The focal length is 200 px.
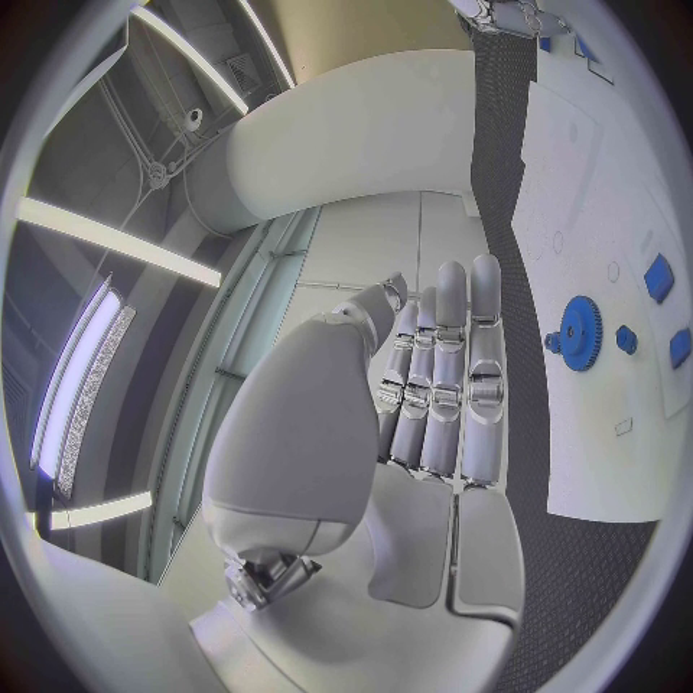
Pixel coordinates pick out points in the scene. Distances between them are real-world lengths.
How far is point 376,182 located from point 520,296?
1.171m

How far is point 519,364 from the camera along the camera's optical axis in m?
0.277

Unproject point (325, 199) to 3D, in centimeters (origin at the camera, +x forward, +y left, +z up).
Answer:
(129.1, 18.3, 87.7)

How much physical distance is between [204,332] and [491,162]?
1.944 metres

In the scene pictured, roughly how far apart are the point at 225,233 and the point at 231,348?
970 millimetres

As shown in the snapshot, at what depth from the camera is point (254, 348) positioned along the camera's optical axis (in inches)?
61.83

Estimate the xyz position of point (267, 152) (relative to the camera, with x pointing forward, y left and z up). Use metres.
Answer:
(1.013, 0.559, 1.062)

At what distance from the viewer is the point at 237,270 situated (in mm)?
1611

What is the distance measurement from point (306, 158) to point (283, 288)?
94.2cm

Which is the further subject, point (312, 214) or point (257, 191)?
point (312, 214)

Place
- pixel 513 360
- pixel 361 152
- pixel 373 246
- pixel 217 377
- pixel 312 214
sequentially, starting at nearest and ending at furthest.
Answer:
pixel 513 360 → pixel 361 152 → pixel 373 246 → pixel 217 377 → pixel 312 214

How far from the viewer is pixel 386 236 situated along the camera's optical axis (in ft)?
4.103

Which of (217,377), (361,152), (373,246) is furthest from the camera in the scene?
(217,377)

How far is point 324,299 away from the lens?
1189mm

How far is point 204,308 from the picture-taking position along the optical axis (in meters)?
1.435

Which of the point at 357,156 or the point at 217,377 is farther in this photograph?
the point at 217,377

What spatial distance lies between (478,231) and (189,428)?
8.766ft

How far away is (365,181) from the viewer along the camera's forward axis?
1.119 metres

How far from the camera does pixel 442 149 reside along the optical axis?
32.70 inches

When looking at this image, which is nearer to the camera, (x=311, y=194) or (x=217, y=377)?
(x=311, y=194)

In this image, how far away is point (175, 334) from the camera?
4.585 feet

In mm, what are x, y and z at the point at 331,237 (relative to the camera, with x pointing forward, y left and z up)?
(1351, 140, 650)

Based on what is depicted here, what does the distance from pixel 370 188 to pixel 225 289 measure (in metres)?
1.379
